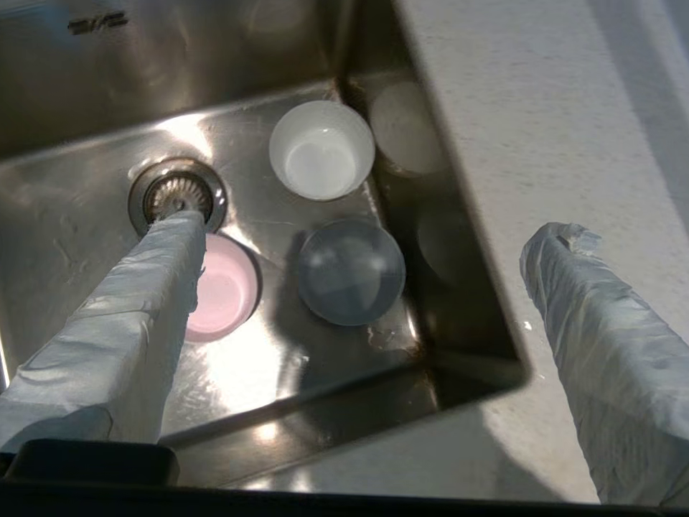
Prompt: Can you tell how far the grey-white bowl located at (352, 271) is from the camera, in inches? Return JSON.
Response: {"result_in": 23}

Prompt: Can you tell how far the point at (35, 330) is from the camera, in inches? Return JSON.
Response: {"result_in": 22}

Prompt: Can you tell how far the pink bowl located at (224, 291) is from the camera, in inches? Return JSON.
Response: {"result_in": 22}

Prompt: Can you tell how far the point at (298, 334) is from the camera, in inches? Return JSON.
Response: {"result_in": 23}

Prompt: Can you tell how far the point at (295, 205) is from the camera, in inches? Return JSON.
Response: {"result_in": 24}

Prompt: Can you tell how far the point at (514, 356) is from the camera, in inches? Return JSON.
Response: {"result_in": 14}

